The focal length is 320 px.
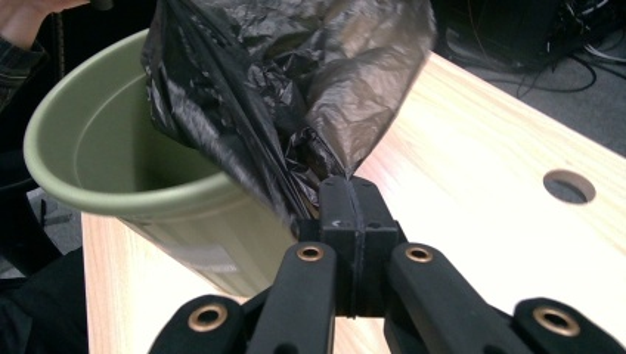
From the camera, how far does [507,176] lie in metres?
0.375

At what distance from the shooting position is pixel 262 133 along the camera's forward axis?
0.143m

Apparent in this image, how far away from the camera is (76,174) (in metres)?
0.216

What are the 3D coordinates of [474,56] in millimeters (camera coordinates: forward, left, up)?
(1615, -820, 609)

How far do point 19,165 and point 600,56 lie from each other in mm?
2219

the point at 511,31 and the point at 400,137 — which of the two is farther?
the point at 511,31

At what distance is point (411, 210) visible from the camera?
0.362 m

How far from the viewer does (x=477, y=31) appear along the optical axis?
154.4 centimetres

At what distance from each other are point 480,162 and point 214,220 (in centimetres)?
33.8

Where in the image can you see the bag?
[296, 95]

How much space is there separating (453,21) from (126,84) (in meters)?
1.703

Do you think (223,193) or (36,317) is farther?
(36,317)

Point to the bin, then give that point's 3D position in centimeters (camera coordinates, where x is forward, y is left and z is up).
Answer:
[170,199], at (16.0, 7.1, -1.1)

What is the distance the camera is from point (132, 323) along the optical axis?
314mm

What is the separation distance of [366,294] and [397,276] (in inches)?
0.67

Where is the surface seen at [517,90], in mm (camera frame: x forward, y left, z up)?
(1486, -956, 402)

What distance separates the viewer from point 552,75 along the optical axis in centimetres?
151.9

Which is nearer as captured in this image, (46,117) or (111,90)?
(46,117)

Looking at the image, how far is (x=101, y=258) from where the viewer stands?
1.204 feet
